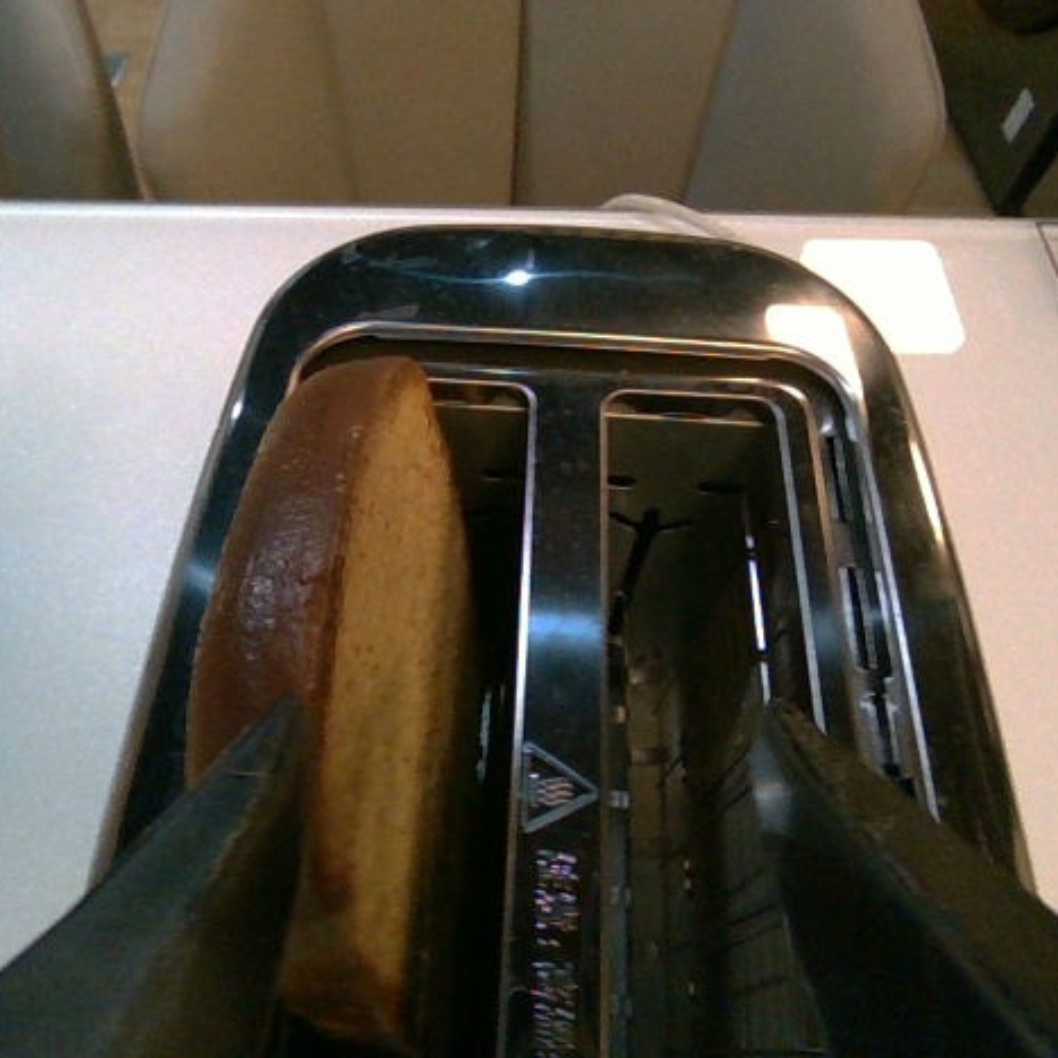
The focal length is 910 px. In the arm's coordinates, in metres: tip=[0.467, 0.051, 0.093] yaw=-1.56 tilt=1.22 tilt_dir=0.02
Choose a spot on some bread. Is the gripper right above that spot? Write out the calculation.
Bread: at (354, 653)
Where the gripper would land: (506, 880)
Offset right in the image ~ -0.023 m
Offset up in the image ~ 0.020 m
Image right, in the arm's axes = (cos(yaw), sin(yaw)) = (cos(-1.56), sin(-1.56)) = (0.011, -1.000)
Image up, in the arm's axes = (-sin(yaw), cos(yaw)) = (1.000, 0.011)
Move = offset right * image right + offset up * image up = -0.023 * (0.011, -1.000) + 0.020 * (1.000, 0.011) = (0.020, 0.023) m
New position = tip + move = (0.467, 0.051) + (0.020, 0.023) = (0.487, 0.074) m
Length of the move = sqrt(0.020**2 + 0.023**2) = 0.030 m
Lined up (within 0.02 m)? 0.030 >= 0.02, so no
